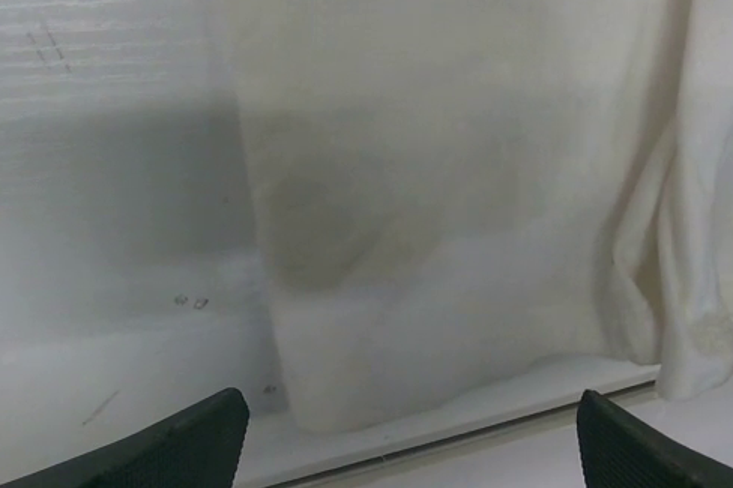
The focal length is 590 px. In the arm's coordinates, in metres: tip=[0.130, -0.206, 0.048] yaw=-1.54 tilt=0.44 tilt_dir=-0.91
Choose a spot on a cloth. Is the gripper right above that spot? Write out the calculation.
Cloth: pixel (515, 167)
Where the gripper would land: (363, 310)
Offset right in the picture ≈ 0.046 m
Offset up in the picture ≈ 0.041 m
Picture right, in the arm's axes = (cos(yaw), sin(yaw)) = (cos(-1.54), sin(-1.54)) = (0.031, -1.000)
Picture up, in the arm's axes = (-sin(yaw), cos(yaw)) = (1.000, 0.031)
Move = offset right × picture right + offset up × picture up = 0.046 × (0.031, -1.000) + 0.041 × (1.000, 0.031) = (0.042, -0.045) m
Goal = tip + move = (0.130, -0.206) + (0.042, -0.045) = (0.172, -0.251) m
Length of the move = √(0.042² + (-0.045)²) = 0.062 m
Lined up (within 0.02 m)? 0.062 ≥ 0.02, so no
